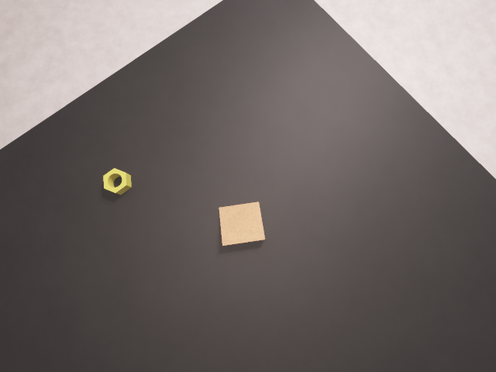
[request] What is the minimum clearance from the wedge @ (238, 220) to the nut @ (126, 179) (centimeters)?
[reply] 13.4 cm
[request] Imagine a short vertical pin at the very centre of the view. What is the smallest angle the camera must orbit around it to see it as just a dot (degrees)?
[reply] 11 degrees
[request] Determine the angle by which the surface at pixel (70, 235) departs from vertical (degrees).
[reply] 90 degrees
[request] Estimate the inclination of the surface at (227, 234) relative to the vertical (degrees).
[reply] 74 degrees
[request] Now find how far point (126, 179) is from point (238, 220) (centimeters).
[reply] 17.1 cm
